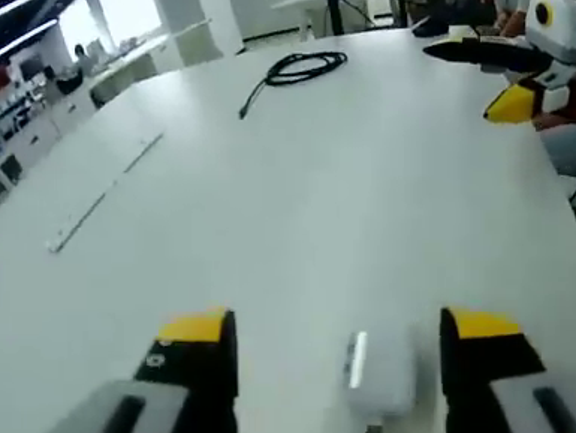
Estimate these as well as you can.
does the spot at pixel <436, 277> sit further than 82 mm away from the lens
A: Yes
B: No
A
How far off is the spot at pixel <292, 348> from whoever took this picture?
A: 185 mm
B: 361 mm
A
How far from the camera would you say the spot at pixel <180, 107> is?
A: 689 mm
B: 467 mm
B
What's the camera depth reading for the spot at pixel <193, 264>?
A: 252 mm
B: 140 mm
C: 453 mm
A
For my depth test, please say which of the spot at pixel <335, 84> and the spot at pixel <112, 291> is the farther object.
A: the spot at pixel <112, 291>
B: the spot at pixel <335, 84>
B
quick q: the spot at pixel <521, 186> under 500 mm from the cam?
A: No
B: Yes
B
